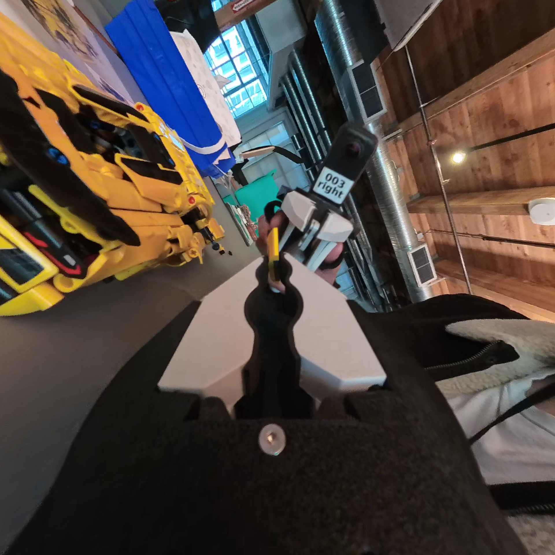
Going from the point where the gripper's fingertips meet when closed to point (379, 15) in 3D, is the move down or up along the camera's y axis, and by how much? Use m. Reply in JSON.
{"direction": "up", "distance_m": 0.735}

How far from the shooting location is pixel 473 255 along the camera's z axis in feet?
12.173

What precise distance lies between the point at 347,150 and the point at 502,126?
3.529 meters

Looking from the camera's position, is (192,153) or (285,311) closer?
(285,311)

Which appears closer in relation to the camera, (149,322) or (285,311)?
(149,322)

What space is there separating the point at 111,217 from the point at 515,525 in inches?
12.14

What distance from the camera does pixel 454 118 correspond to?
9.585 feet

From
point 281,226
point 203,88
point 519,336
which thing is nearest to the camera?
point 281,226

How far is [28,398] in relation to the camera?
0.268ft

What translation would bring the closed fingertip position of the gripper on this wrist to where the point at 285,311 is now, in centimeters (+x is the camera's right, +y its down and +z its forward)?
(1.2, 6.6, 20.1)

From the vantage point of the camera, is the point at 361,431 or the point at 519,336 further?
the point at 519,336

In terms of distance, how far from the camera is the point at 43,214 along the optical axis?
0.076m

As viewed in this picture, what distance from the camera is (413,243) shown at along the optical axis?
385.1 centimetres

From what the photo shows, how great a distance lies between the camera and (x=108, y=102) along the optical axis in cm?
11.7

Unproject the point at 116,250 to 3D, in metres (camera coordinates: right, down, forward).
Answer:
(-0.066, -0.011, 0.096)

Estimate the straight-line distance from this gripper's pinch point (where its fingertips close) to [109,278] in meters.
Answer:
0.093

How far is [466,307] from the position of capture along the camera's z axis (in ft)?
1.159

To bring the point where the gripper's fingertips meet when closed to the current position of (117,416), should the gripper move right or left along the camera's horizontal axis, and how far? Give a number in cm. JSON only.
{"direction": "left", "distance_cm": 3.9}

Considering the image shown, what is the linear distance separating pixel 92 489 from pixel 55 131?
107 millimetres

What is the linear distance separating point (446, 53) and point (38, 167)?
13.443 feet

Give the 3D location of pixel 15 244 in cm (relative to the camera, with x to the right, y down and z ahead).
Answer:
(-8.3, -1.1, 7.3)

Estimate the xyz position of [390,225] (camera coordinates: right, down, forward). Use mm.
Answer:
(1903, -887, 3935)

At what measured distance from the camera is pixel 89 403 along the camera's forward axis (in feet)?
0.324

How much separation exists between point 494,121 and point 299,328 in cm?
377.3

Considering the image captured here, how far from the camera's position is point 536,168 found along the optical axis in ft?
7.791

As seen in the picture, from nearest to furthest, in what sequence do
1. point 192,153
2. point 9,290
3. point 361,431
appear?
point 361,431 → point 9,290 → point 192,153

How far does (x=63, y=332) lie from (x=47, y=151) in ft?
0.249
